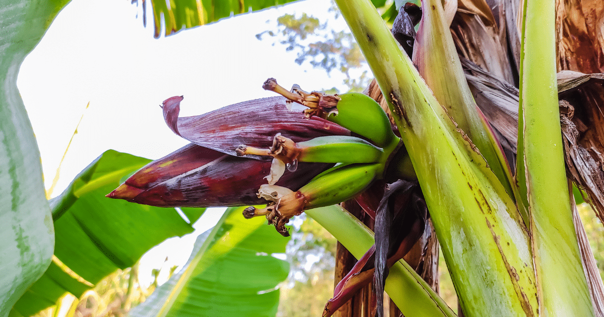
From the camera, how far is the purple banana blossom?
[a] 8.4 inches [b] 14.0 inches [c] 23.4 inches [d] 39.0 inches
Answer: b
Depth estimate for the green banana seen at (319, 150), please.
[a] 12.8 inches [b] 5.7 inches [c] 8.6 inches [d] 19.2 inches
Answer: a
Give the depth of the banana bunch relative to the camera.
[a] 59.0 inches [b] 6.1 inches [c] 13.0 inches [d] 27.7 inches
Answer: c
Can you estimate how far the spot at (37, 230) is from the banana bunch seen at (326, 150)?
[a] 8.7 inches [b] 4.5 inches
Answer: a
Between the purple banana blossom seen at (219, 158) and the green banana seen at (319, 150), how far is it?
[a] 3.6 inches [b] 1.7 inches [c] 0.8 inches [d] 0.4 inches
Answer: a
Please report the distance between the lens and the spot at (456, 139).
[a] 12.4 inches [b] 6.6 inches [c] 3.5 inches
Answer: a
What depth would a depth sensor at the camera report for the spot at (30, 222)?
[a] 35.6 inches [b] 62.5 inches [c] 20.2 inches [d] 11.5 inches
Answer: d
Work out how far the spot at (37, 230) is from the camera's viewpoint.
[a] 11.6 inches [b] 17.4 inches
Answer: a
